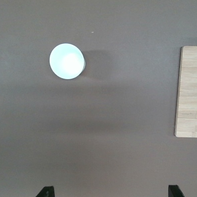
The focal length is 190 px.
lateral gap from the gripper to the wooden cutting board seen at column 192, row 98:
Right by 7.6 inches
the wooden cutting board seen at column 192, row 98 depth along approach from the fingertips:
13.8 inches
